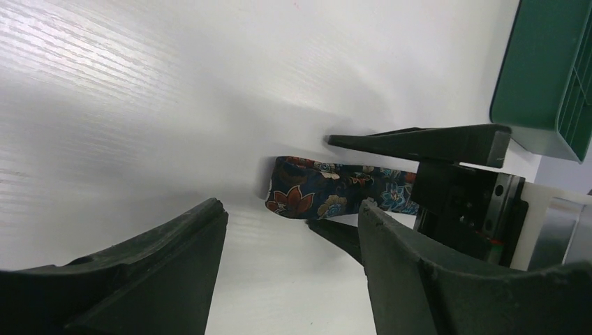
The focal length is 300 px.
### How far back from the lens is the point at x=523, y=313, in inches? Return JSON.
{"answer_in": 1.6}

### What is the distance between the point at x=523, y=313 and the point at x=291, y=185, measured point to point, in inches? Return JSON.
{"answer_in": 6.1}

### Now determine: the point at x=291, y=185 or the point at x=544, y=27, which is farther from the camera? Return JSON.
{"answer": "point at x=544, y=27"}

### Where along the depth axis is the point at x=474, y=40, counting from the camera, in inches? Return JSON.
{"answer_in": 14.8}

